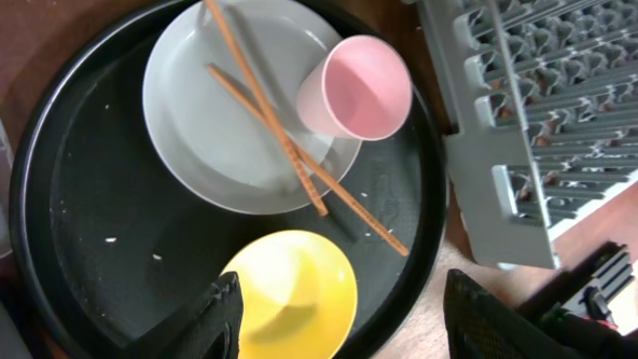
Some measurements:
**Along the direction of approach, how far does the yellow bowl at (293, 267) lie ahead of the tips? I need it in centimetres.**
approximately 17.5 cm

**Relative to where the hand is now, is the yellow bowl left or right?**
left

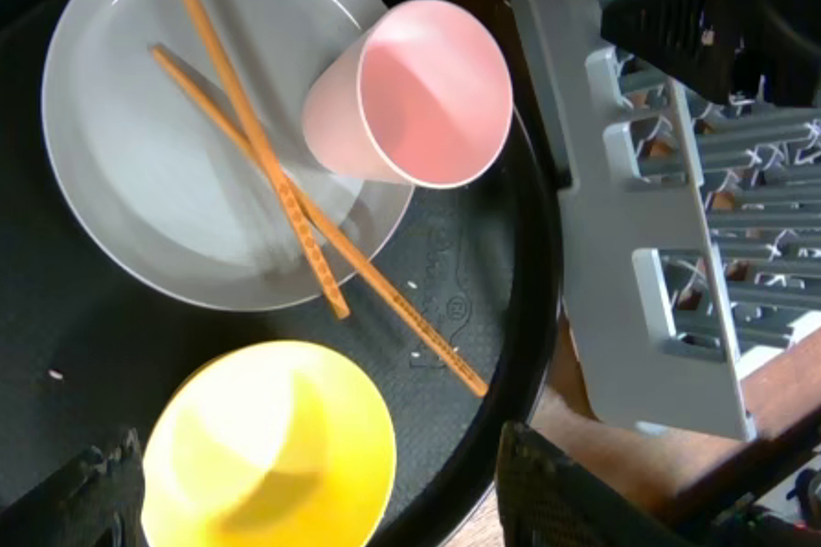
**Along the direction of approach, how far does the yellow bowl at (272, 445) lie ahead of the tips? I need it in centimetres.**
approximately 16.3 cm

**Relative to where the hand is now, is the yellow bowl left or right?**
left

